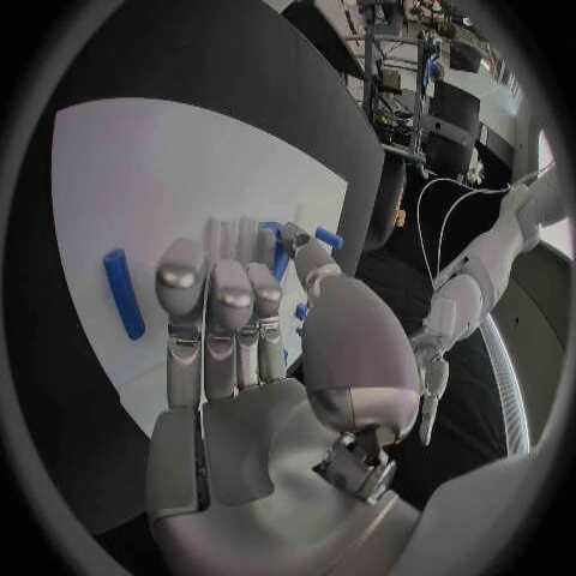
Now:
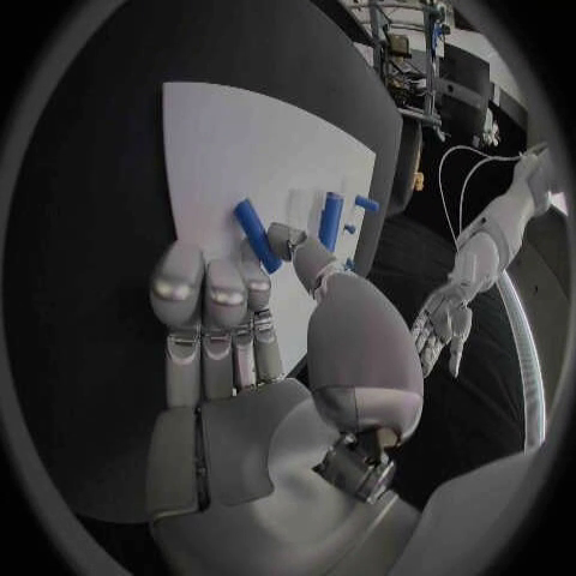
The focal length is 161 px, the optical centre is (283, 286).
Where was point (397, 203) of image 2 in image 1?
[377, 238]
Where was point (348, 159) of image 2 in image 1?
[306, 184]
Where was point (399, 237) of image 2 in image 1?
[376, 271]
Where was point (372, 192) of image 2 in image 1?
[343, 225]
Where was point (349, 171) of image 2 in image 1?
[308, 198]
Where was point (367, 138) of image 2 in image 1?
[337, 164]
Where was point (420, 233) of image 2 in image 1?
[398, 269]
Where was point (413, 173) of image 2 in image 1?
[394, 209]
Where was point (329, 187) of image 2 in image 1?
[275, 216]
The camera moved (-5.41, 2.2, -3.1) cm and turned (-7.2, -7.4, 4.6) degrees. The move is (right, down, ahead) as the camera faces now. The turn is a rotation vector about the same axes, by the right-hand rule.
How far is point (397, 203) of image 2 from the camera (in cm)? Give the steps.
In image 1: (377, 238)
Lens distortion: too large to triangulate
Estimated depth ≈ 114.3 cm
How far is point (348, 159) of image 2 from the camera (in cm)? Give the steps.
In image 1: (306, 184)
Lens distortion: too large to triangulate
Estimated depth ≈ 20.2 cm
